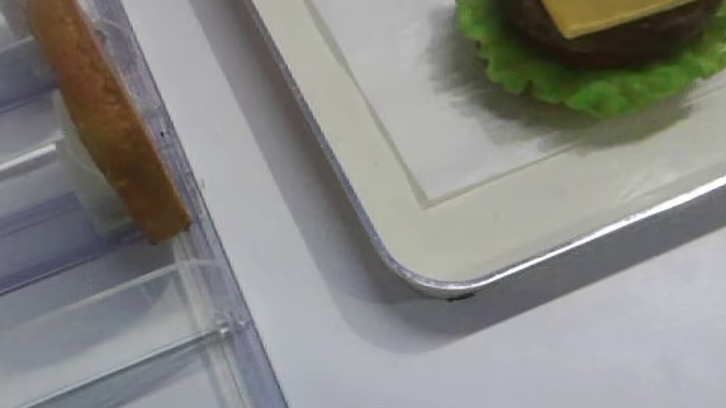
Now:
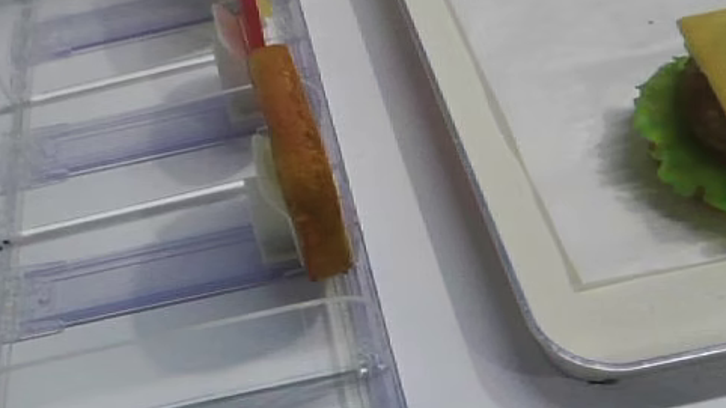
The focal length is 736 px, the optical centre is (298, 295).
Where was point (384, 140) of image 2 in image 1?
[209, 74]
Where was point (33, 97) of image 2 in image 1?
out of view
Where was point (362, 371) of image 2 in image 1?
[222, 331]
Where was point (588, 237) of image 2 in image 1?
[428, 149]
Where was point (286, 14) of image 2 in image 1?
out of view
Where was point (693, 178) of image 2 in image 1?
[521, 73]
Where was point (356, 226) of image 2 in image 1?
[189, 176]
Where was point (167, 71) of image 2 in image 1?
out of view
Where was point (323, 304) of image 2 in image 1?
[174, 270]
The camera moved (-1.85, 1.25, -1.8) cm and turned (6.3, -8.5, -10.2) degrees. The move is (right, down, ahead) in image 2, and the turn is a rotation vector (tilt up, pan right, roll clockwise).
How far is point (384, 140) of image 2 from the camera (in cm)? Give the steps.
Same point in image 1: (209, 74)
Lens distortion: small
Corrected for the turn = (209, 74) rotated by (-6.3, 8.5, 10.2) degrees = (351, 158)
Disparity in x = 351 − 384 = -33 px
Pixels from centre = 351 − 298 = 53 px
Depth = (focal length × move right − pixels from centre × move ahead) ÷ disparity = (736 × (-1.85) − 53 × (-1.8)) ÷ (-33) = (-1361.6 − (-95.4)) ÷ (-33) = -1266.2 ÷ (-33) = 38.4 cm
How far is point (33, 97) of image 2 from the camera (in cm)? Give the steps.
Same point in image 1: out of view, so can't triangulate
Depth ≈ 45.1 cm
